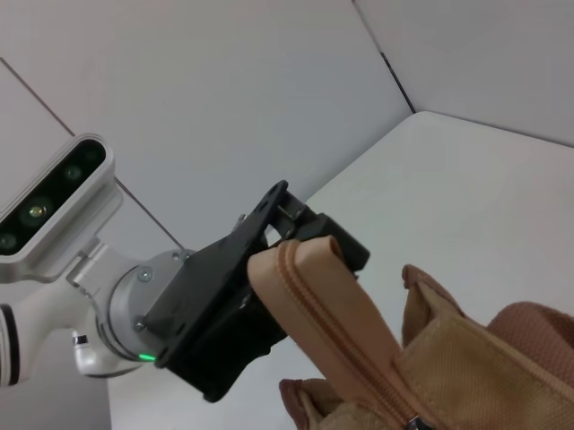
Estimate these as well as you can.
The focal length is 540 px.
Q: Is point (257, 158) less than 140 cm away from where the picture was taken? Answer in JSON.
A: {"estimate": true}
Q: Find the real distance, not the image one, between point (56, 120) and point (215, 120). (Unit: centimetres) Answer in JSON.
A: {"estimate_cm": 19.8}
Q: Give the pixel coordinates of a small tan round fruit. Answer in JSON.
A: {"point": null}
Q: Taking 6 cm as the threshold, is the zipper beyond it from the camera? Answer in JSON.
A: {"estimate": true}
